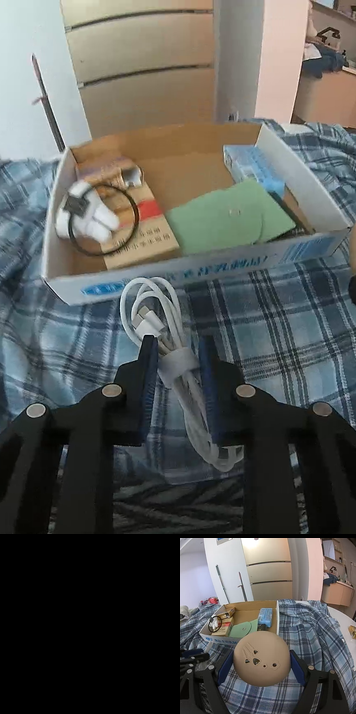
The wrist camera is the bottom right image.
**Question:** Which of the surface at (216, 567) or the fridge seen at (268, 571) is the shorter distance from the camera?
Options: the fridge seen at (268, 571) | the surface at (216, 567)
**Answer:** the fridge seen at (268, 571)

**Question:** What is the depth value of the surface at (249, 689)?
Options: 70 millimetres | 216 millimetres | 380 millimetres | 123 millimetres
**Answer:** 123 millimetres

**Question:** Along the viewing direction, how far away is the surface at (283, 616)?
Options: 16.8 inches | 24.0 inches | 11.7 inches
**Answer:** 11.7 inches

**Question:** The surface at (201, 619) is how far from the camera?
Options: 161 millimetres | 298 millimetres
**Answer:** 298 millimetres

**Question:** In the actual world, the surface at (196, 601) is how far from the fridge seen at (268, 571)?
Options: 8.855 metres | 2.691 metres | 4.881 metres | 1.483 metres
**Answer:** 2.691 metres

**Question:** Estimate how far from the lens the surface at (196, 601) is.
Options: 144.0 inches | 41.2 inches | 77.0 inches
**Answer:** 77.0 inches

